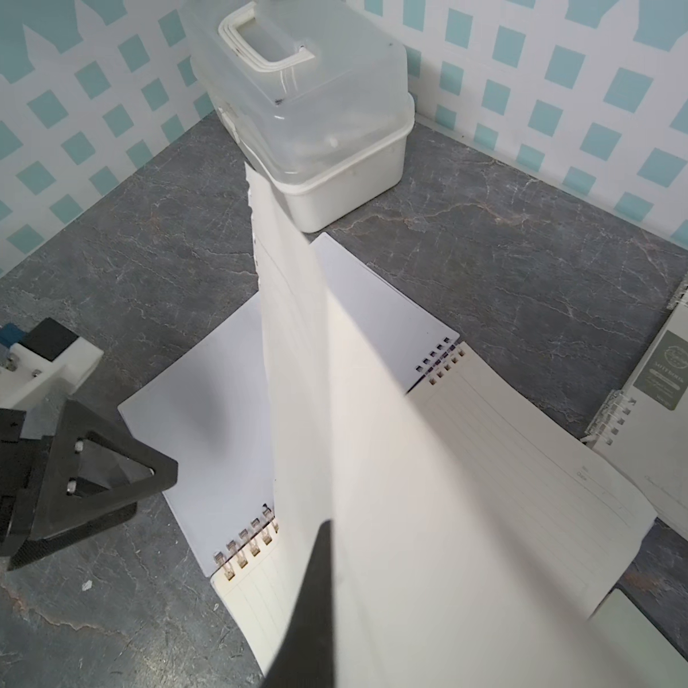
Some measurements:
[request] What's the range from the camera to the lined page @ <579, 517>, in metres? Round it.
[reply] 0.29 m
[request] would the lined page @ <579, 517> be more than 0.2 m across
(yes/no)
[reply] no
